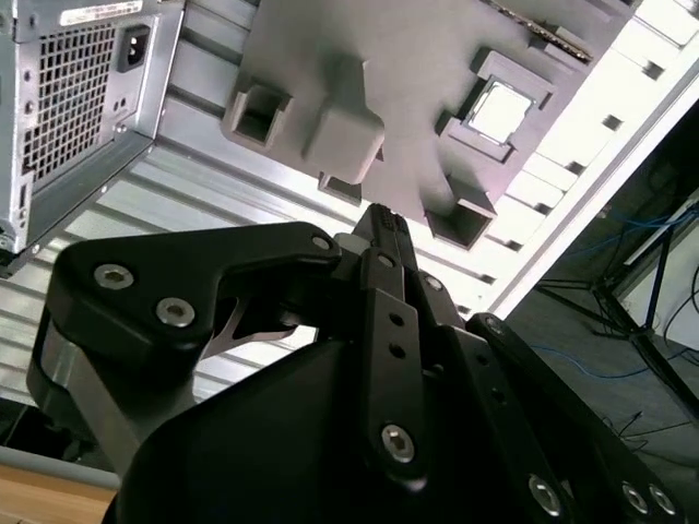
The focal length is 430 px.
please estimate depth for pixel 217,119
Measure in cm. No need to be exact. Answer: It's 32 cm away.
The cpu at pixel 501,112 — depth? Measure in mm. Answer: 296 mm from the camera.
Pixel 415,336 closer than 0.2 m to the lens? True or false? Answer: True
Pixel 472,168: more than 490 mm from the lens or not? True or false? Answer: False
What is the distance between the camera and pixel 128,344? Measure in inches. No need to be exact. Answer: It's 3 in away.
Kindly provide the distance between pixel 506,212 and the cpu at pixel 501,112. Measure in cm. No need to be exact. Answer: ~9 cm
